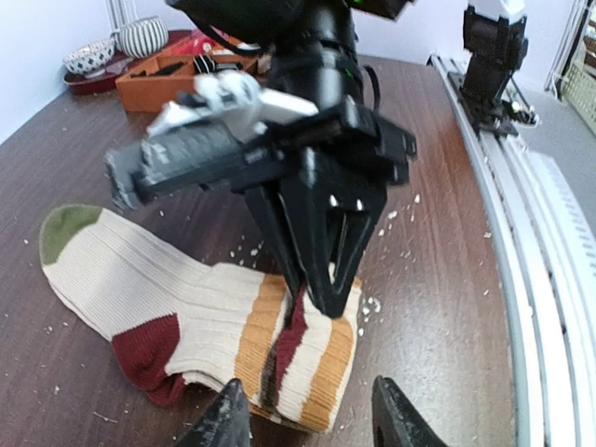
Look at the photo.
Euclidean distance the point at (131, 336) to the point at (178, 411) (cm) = 4.9
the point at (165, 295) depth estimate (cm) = 18.6
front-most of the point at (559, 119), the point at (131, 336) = point at (131, 336)
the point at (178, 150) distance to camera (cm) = 10.5
